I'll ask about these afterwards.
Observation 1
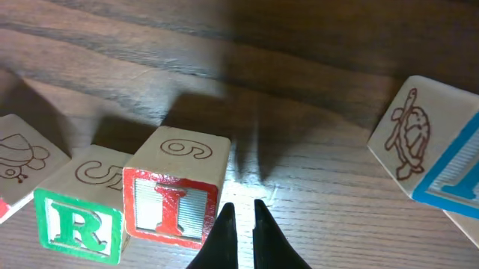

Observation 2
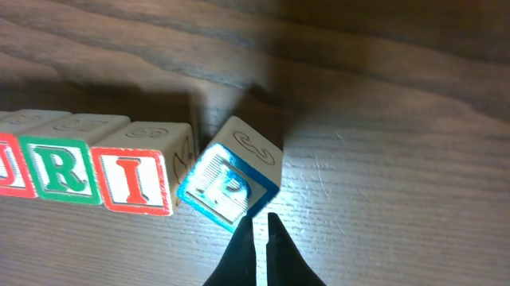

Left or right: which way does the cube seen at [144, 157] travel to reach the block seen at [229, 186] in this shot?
right
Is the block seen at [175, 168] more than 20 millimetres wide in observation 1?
yep
